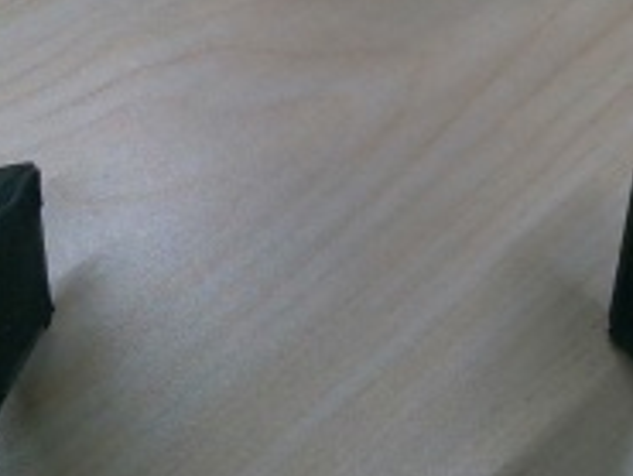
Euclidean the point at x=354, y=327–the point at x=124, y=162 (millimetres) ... 43
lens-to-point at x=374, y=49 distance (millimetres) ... 125
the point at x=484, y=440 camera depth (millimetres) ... 100
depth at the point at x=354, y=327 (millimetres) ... 105
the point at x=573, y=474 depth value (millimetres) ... 99
